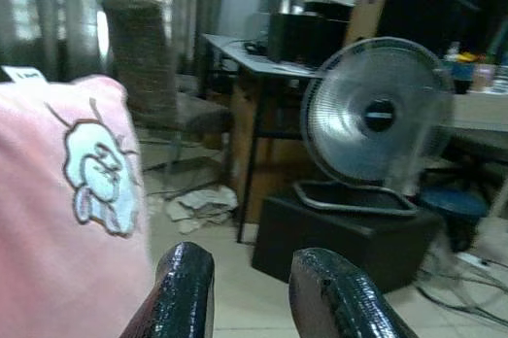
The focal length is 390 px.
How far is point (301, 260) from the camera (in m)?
0.095
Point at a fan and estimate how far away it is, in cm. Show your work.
Location: (378, 102)
Edges: (301, 118), (448, 132)
Apparent span = √((448 − 301)² + (132 − 118)²) = 148 px
Real span ≈ 42.0 cm
Distance from the camera = focal length × real span / apparent span = 390 × 42.0 / 148 = 110.7 cm
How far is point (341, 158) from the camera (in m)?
1.176
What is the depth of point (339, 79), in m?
1.135
